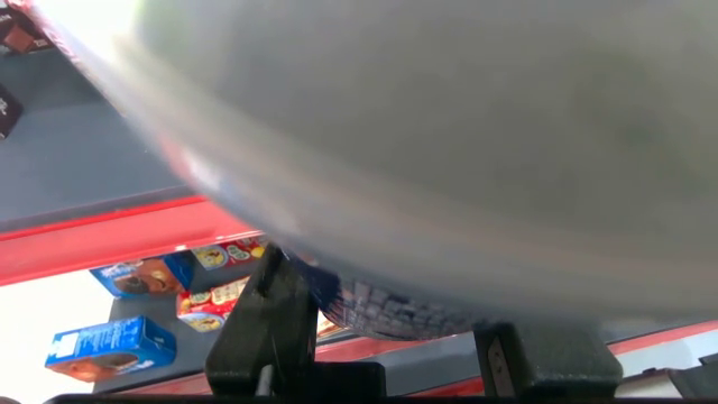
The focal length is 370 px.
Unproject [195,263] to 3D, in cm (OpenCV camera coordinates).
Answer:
(-26.6, 9.2, 59.5)

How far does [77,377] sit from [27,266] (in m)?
0.398

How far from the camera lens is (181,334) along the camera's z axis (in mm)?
614

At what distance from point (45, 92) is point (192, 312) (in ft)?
1.173

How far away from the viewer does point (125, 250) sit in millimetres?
257

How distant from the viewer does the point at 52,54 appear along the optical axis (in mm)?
381

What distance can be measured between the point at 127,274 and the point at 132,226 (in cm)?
40.7

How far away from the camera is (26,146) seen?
0.978ft

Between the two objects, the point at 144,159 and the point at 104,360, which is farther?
the point at 104,360

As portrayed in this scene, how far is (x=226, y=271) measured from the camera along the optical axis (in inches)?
23.31

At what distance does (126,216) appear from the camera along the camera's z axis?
0.248 m

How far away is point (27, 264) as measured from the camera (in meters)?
0.252

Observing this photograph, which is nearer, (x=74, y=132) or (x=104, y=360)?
(x=74, y=132)

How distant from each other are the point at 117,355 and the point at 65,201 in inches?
14.11

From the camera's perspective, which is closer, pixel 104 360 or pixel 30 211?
pixel 30 211

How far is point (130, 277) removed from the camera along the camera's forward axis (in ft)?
1.941

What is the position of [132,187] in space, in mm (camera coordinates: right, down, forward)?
(-163, -13, 262)

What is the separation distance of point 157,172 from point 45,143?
0.116 meters

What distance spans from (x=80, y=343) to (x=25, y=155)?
0.342 m

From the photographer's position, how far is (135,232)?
0.253 meters

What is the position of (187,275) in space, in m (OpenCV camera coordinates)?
(-0.274, 0.110, 0.584)
